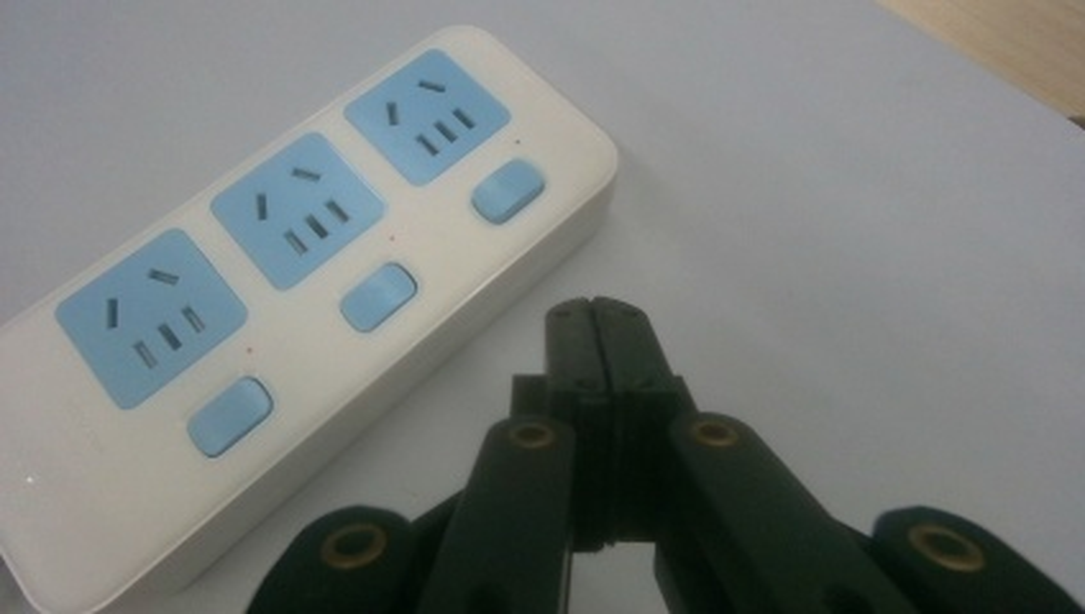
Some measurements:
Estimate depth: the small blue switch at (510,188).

I'd say 0.143 meters.

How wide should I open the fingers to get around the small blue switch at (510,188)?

Approximately 0.012 meters.

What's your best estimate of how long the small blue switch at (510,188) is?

I'd say 0.018 meters.

